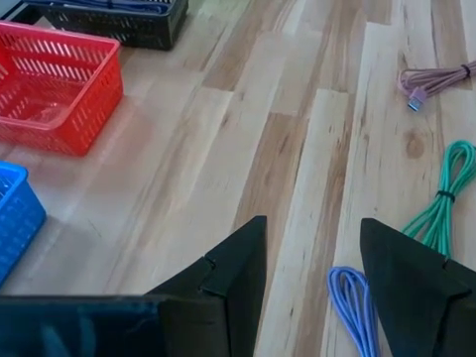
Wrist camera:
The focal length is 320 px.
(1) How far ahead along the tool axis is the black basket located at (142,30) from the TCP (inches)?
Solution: 11.7 inches.
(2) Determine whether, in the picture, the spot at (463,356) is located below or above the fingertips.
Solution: Below.
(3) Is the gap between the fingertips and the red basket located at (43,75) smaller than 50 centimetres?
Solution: Yep.
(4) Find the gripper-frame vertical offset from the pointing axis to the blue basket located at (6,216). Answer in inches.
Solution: Down by 1.7 inches.
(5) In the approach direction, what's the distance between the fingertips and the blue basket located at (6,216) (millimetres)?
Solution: 100 millimetres.
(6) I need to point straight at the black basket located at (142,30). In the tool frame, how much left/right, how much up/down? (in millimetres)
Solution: Left by 171 millimetres, then up by 93 millimetres.
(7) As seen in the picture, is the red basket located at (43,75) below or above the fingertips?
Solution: Above.
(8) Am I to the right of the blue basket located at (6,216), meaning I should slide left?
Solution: Yep.
